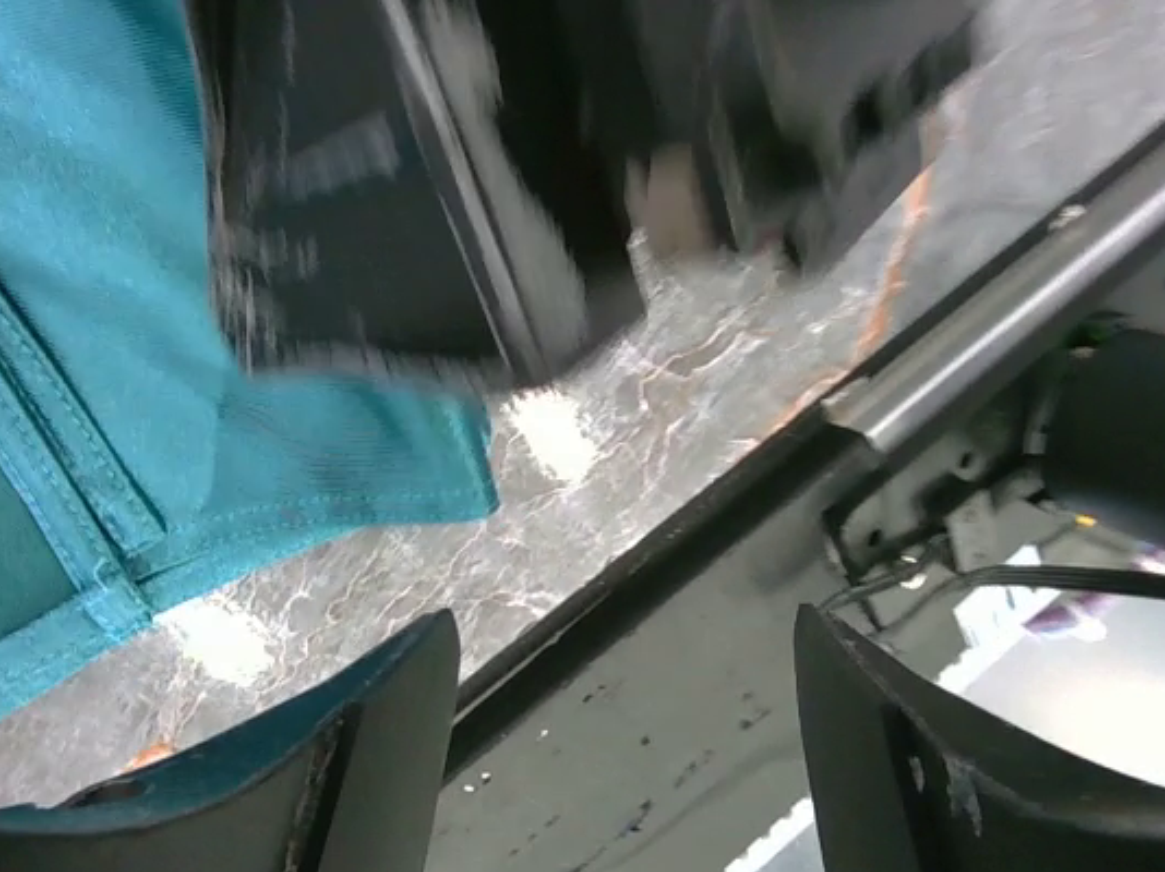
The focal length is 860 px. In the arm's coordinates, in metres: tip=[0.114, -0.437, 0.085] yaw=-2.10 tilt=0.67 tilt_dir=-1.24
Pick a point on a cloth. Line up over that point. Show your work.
Cloth: pixel (114, 474)
Spot straight below the gripper: (487, 499)
Offset right in the image ≈ -0.077 m
Offset up in the image ≈ 0.021 m
Image right, in the arm's axes = (cos(yaw), sin(yaw)) = (cos(-2.10), sin(-2.10)) = (-0.505, -0.863)
Image up, in the arm's axes = (-sin(yaw), cos(yaw)) = (0.863, -0.505)
Move = offset right * image right + offset up * image up = -0.077 * (-0.505, -0.863) + 0.021 * (0.863, -0.505) = (0.057, 0.056) m
New position = tip + move = (0.114, -0.437) + (0.057, 0.056) = (0.171, -0.381) m
Distance to move = sqrt(0.057^2 + 0.056^2) = 0.080 m
Lined up before moving (within 0.02 m)? 0.080 >= 0.02, so no
